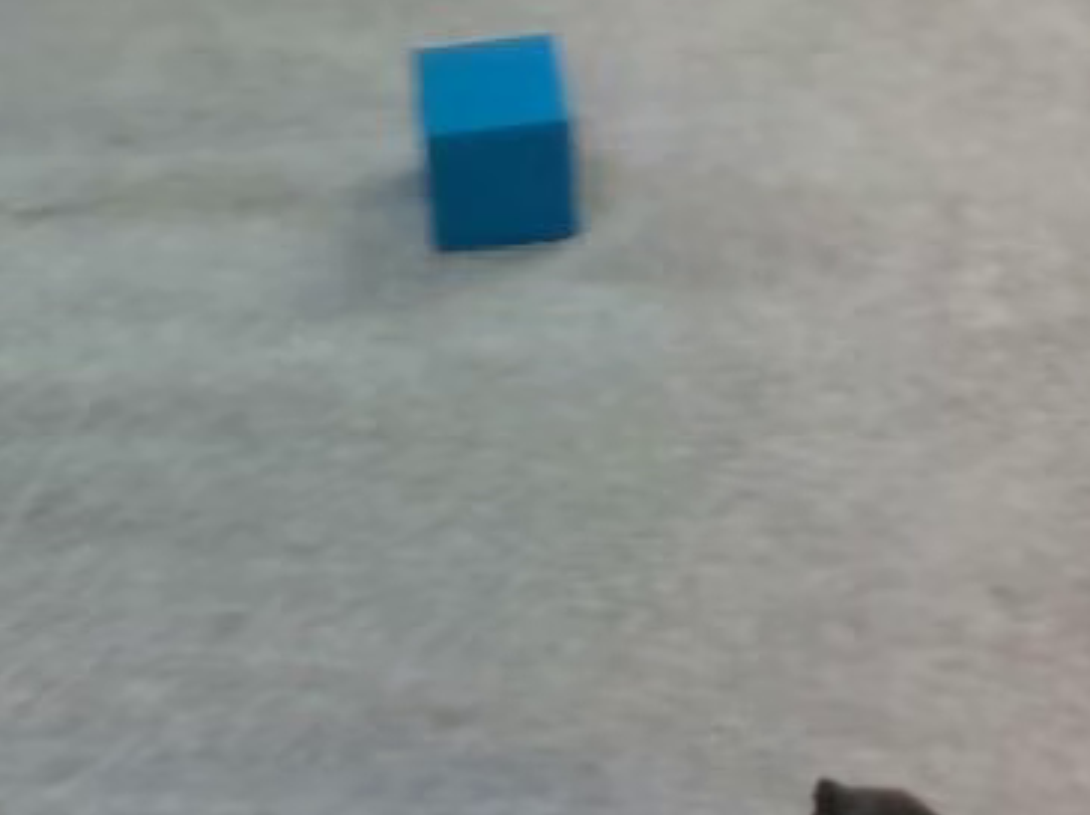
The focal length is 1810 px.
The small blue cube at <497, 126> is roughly 3.7 cm across.
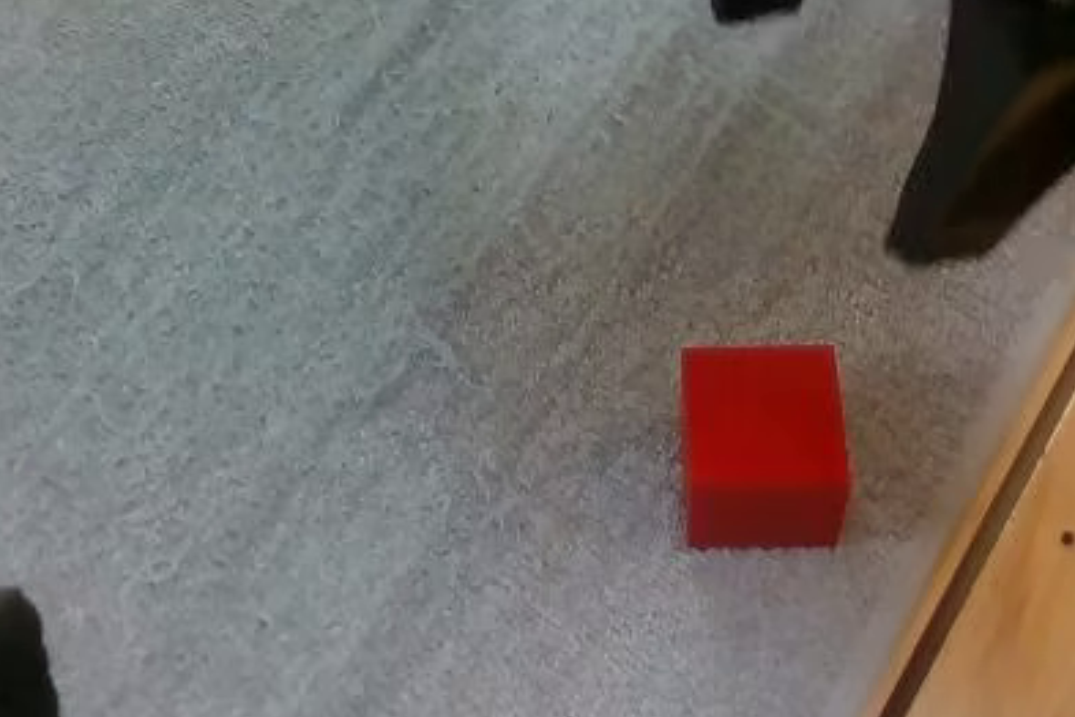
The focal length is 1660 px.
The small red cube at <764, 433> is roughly 3.9 cm across.
